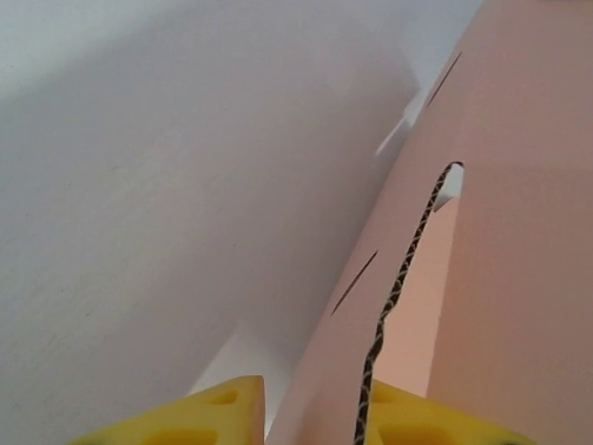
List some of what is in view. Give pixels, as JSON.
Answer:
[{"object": "paper box", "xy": [542, 181]}]

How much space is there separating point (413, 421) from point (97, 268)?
122mm

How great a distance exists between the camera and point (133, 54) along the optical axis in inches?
7.39

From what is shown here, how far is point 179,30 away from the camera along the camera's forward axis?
0.207m

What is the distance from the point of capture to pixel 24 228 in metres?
0.144

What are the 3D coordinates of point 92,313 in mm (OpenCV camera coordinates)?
(-68, 30, 150)

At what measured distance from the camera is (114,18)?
0.187 meters

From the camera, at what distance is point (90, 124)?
168 mm

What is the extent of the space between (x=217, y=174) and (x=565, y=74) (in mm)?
129

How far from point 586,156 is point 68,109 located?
16.1cm

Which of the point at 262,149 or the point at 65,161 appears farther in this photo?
the point at 262,149

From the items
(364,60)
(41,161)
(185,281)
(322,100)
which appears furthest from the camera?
(364,60)

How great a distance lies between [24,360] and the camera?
134 millimetres

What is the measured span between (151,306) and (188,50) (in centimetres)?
11.6

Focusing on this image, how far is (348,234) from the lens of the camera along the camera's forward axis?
9.41 inches

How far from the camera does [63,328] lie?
14.3 centimetres

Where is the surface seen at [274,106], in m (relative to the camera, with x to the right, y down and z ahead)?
(-0.011, -0.057, 0.231)

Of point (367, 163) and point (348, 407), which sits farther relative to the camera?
point (367, 163)
